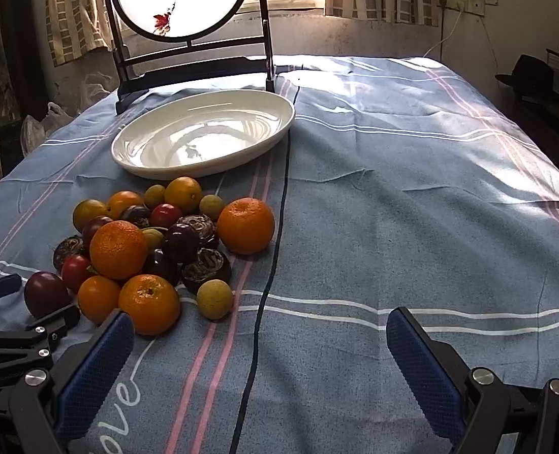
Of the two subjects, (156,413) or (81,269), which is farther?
(81,269)

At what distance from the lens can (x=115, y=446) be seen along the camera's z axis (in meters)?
0.125

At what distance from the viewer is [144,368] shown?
0.166 metres

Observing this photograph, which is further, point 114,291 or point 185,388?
point 114,291

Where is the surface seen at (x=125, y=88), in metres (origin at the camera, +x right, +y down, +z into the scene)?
(-0.357, -0.326, 0.615)

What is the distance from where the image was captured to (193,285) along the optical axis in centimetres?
21.9

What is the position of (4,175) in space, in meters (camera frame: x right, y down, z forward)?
(-1.645, -0.308, 1.319)

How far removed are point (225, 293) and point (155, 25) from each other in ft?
2.050

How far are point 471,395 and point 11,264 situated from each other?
40.2cm

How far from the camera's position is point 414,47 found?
1067mm

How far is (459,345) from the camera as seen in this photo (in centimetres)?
16.9

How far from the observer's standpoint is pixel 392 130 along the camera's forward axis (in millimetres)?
412

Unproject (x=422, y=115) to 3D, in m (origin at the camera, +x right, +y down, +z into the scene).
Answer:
(0.231, -0.178, 0.445)

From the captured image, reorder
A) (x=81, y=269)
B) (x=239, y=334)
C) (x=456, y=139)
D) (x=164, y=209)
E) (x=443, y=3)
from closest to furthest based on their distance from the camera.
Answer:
1. (x=239, y=334)
2. (x=81, y=269)
3. (x=164, y=209)
4. (x=456, y=139)
5. (x=443, y=3)

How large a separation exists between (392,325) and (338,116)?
409 mm

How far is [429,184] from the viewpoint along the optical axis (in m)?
0.302

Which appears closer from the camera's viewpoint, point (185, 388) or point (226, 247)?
point (185, 388)

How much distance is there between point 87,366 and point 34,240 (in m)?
0.319

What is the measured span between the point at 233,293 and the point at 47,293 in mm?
151

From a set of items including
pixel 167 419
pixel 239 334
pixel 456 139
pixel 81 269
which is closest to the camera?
pixel 167 419

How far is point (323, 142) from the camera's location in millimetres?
362

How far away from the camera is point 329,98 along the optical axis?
522 mm
